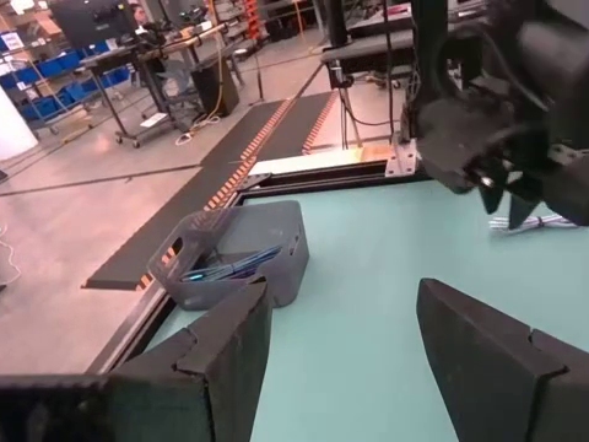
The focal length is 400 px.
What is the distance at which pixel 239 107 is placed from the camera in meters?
4.636

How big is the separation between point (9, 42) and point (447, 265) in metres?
6.109

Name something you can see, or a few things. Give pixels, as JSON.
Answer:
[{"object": "bin", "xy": [236, 253]}]

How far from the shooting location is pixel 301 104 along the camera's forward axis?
3.952 metres

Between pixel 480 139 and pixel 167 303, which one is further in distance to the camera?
pixel 167 303

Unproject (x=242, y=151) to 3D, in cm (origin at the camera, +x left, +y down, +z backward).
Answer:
(45.4, -60.7, -351.5)

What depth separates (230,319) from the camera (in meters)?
0.078

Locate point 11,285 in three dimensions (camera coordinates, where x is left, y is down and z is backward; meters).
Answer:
(1.872, 0.427, -2.682)

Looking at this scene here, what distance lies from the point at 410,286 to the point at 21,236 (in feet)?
12.204

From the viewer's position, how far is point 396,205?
0.635m

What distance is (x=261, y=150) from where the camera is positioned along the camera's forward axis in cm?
326.0

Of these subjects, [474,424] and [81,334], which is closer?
[474,424]

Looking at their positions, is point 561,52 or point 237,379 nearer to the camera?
point 237,379

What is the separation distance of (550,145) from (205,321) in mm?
319

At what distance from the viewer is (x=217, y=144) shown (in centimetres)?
385.7

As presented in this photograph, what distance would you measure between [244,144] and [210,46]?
1925 mm

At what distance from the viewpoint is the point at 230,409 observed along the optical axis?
0.069 meters

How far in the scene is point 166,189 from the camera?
10.836 feet
